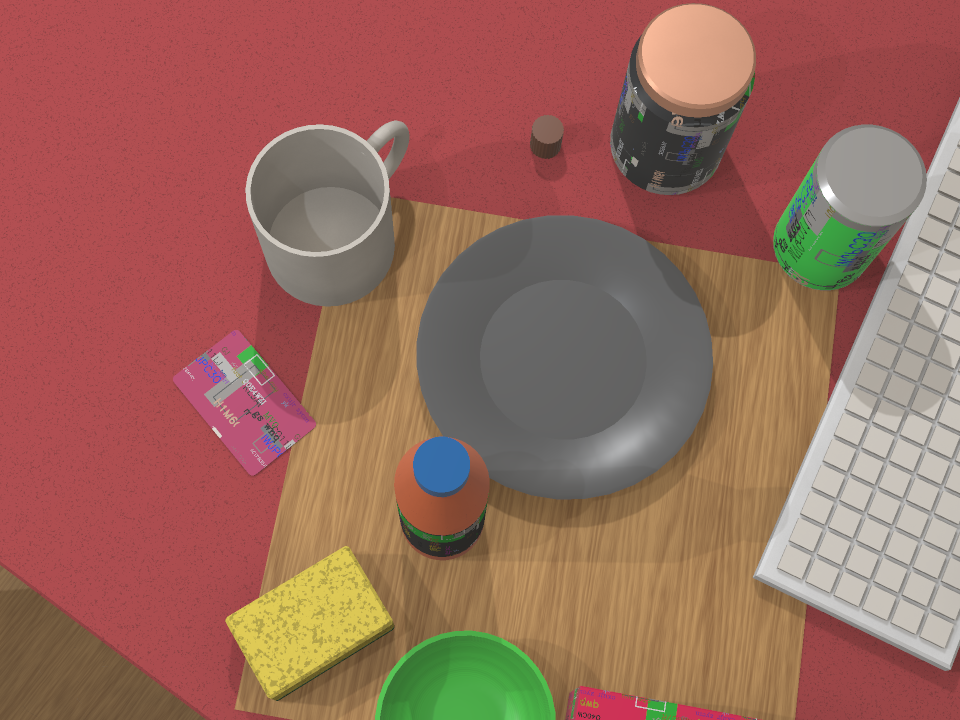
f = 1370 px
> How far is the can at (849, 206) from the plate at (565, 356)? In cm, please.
20.6
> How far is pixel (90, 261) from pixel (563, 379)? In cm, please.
32.6
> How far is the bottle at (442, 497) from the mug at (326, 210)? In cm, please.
27.4
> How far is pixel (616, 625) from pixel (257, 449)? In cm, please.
25.4
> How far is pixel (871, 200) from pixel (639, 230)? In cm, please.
17.4
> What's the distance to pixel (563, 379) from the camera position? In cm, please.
89.5
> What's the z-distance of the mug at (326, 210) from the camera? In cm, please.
92.5
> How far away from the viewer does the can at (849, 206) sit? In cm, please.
80.6
